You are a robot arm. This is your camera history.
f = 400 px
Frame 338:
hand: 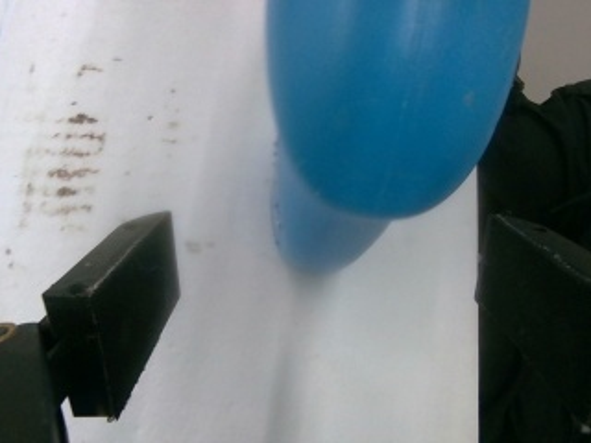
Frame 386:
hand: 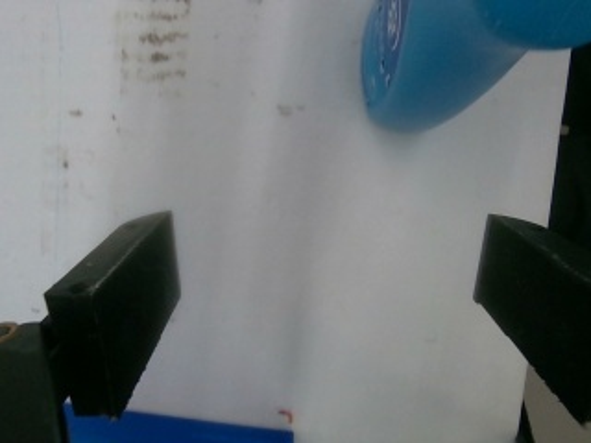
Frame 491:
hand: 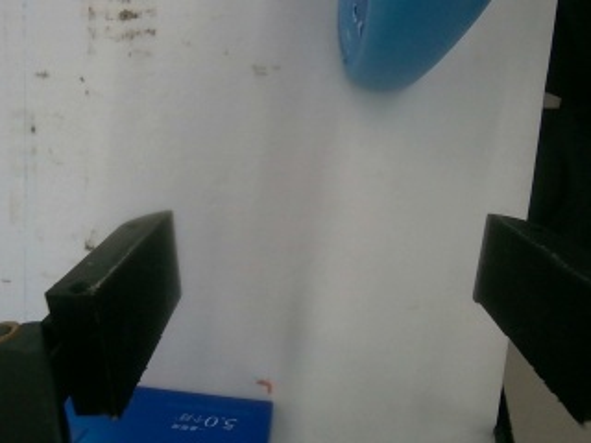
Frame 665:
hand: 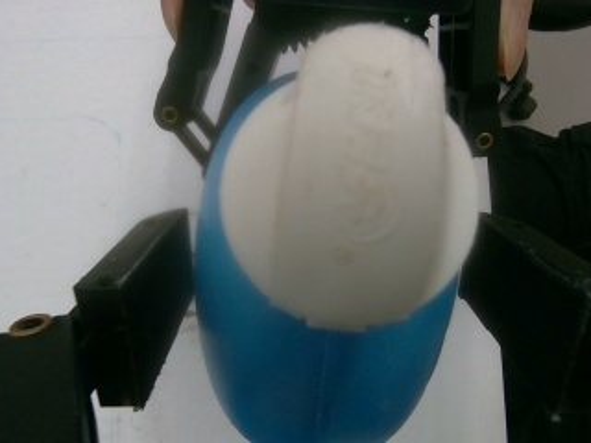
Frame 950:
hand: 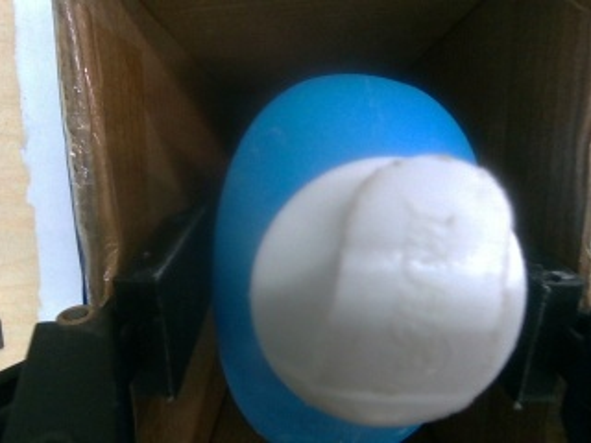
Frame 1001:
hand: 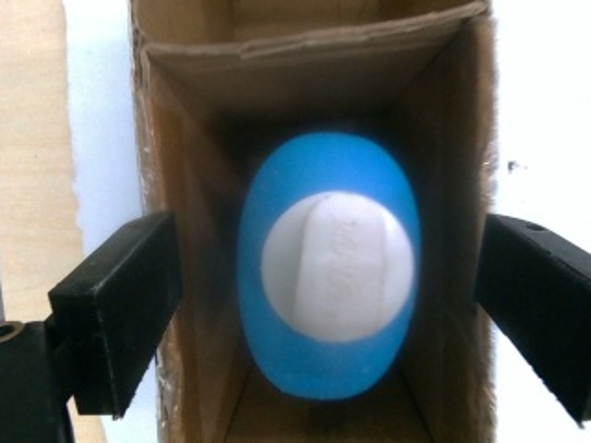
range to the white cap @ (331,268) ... 8.3 centimetres.
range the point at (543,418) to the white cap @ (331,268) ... 28.6 centimetres.
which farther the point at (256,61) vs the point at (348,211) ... The point at (256,61).
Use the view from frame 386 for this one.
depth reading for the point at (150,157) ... 24.0 centimetres.
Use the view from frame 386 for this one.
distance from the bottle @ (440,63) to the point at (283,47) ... 12.6 centimetres.
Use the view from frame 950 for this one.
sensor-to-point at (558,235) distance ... 7.2 centimetres.
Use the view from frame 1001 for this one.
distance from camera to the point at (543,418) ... 27.9 centimetres.
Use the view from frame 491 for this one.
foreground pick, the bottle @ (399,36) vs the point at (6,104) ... The bottle @ (399,36).
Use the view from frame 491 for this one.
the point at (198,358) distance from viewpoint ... 24.7 centimetres.
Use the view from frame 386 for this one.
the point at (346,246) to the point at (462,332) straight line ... 9.0 centimetres.
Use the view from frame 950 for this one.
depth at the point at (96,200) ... 7.1 centimetres.
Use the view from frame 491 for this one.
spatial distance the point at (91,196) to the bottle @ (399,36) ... 19.0 centimetres.
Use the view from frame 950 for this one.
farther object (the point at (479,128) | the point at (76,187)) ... The point at (479,128).
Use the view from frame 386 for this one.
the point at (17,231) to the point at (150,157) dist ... 9.7 centimetres.
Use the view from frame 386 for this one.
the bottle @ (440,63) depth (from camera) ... 13.2 centimetres.
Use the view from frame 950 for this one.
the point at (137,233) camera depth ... 7.8 centimetres.
